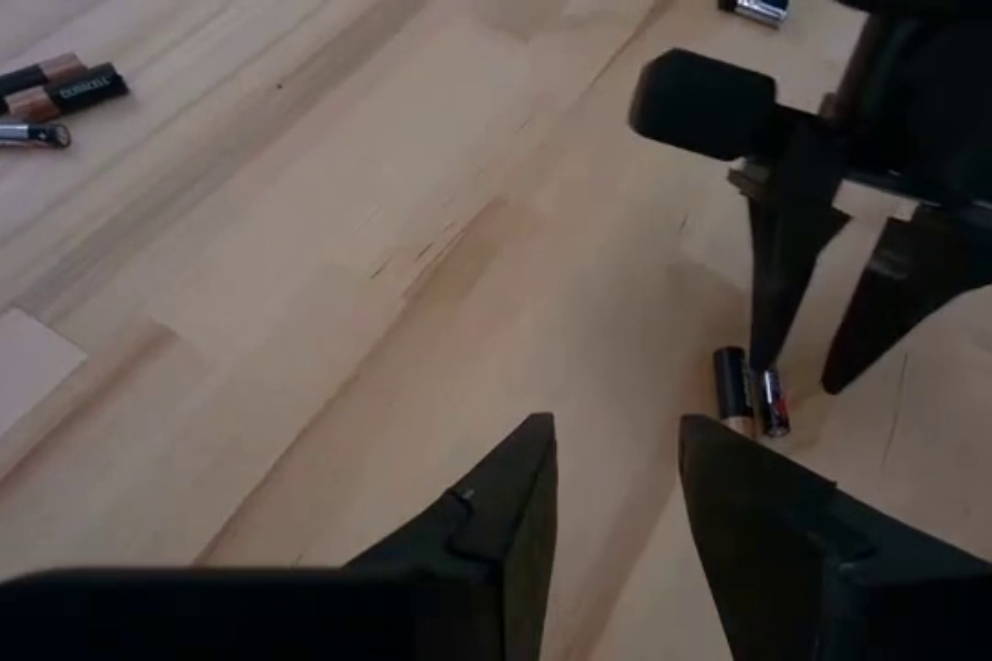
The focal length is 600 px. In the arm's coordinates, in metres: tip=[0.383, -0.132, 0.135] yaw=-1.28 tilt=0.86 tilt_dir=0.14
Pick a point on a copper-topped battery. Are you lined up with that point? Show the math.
Copper-topped battery: at (63, 67)
Going straight down, the gripper lands at: (531, 554)
Gap right in the picture ≈ -0.239 m
Gap up in the picture ≈ 0.222 m
Picture right, in the arm's axes = (cos(yaw), sin(yaw)) = (cos(-1.28), sin(-1.28)) = (0.287, -0.958)
Picture up, in the arm's axes = (-sin(yaw), cos(yaw)) = (0.958, 0.287)
Move = gap right · picture right + gap up · picture up = -0.239 · (0.287, -0.958) + 0.222 · (0.958, 0.287) = (0.144, 0.293) m
Target = tip + move = (0.383, -0.132) + (0.144, 0.293) = (0.527, 0.161) m
Length of the move = √(0.144² + 0.293²) = 0.326 m
Lined up (within 0.02 m)? 0.326 ≥ 0.02, so no
